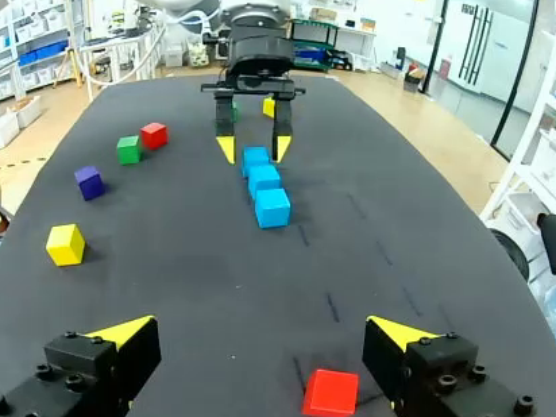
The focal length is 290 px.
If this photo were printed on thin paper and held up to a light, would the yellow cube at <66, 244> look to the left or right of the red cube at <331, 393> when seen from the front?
left

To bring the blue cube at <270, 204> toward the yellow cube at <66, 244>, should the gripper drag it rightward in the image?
no

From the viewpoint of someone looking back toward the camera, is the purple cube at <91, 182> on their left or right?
right

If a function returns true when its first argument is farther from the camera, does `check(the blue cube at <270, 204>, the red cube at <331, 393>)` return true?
yes

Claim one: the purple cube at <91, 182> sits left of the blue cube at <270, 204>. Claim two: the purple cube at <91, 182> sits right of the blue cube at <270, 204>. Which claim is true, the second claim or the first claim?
the first claim

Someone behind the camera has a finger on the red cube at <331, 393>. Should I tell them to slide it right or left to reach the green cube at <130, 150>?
left

